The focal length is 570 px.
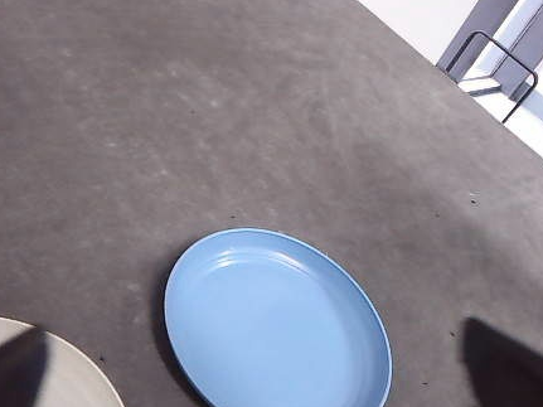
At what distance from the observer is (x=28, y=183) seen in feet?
1.641

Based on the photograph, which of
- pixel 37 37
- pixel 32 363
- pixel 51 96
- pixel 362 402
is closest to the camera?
pixel 32 363

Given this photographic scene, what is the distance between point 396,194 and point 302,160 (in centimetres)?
13.0

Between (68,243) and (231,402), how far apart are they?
0.607 ft

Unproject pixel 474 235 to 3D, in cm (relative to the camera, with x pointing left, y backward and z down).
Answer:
(-25.7, -73.5, 4.0)

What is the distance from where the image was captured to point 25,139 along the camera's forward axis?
21.13 inches

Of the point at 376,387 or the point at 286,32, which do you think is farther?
the point at 286,32

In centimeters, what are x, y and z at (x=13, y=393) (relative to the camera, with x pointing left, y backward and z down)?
(4.8, -10.7, 3.6)

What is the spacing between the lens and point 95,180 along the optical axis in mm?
534

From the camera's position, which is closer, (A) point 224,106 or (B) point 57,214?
(B) point 57,214

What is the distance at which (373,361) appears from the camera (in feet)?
1.624

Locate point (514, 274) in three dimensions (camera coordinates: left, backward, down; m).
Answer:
(-0.297, -0.710, 0.086)

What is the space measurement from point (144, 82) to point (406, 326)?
15.93 inches

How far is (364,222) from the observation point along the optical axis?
662 millimetres

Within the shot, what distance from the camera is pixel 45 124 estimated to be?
562 millimetres

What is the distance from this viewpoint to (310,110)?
0.796 meters

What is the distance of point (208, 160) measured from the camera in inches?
24.59

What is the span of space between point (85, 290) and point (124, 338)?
0.051 m

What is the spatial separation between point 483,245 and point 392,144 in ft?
0.617

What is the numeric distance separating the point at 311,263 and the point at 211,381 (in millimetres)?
169

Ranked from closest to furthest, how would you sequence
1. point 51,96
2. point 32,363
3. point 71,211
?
point 32,363 → point 71,211 → point 51,96

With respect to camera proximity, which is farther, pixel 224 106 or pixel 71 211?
pixel 224 106

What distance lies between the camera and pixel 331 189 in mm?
680
